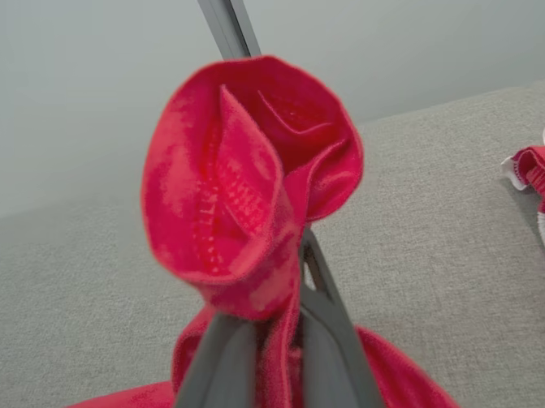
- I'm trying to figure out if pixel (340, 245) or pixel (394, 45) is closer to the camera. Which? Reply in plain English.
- Pixel (340, 245) is closer.
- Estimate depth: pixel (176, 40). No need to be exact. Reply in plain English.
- About 67cm.
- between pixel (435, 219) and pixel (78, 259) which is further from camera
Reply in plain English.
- The farther one is pixel (78, 259).
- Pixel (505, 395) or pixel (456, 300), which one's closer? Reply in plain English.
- pixel (505, 395)
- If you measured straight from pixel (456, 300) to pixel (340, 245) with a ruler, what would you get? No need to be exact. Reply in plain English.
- It comes to 8cm.
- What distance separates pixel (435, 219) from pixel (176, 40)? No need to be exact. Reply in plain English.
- About 57cm, straight-line.
